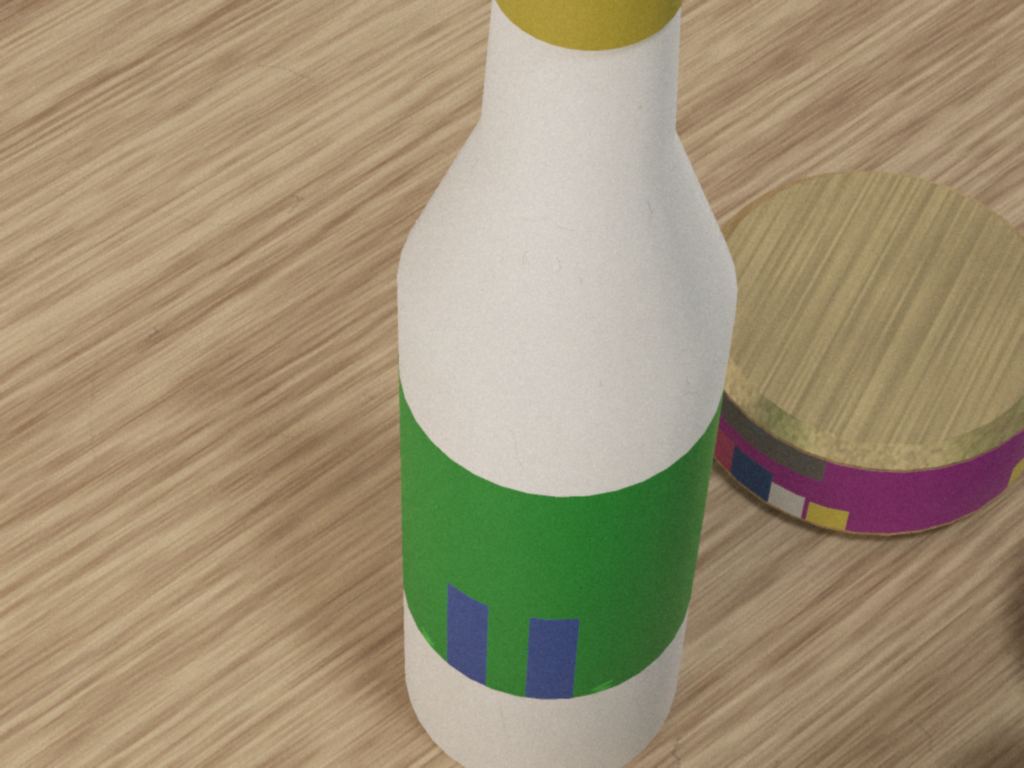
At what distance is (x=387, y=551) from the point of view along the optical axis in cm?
58.2

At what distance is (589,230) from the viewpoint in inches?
16.32

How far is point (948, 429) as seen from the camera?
0.56 meters

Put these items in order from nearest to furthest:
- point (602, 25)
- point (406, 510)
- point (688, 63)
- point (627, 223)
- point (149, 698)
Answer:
point (602, 25)
point (627, 223)
point (406, 510)
point (149, 698)
point (688, 63)

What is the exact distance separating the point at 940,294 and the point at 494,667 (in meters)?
0.15

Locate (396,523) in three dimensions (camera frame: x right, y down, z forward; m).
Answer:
(-0.026, 0.032, 0.587)

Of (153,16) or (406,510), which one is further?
(153,16)

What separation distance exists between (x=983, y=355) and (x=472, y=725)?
0.469 feet

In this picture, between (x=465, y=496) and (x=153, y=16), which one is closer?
(x=465, y=496)

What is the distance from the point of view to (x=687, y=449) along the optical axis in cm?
46.0

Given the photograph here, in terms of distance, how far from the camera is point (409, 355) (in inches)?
17.78

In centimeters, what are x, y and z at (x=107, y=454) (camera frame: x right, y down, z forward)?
(-9.4, 1.6, 59.5)

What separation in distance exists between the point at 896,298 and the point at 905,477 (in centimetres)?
4.4

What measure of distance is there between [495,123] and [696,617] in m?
0.20

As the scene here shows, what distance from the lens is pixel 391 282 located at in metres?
0.63

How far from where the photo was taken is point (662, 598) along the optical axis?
0.50 meters

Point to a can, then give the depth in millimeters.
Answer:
(874, 353), 574 millimeters

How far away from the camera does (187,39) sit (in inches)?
26.40
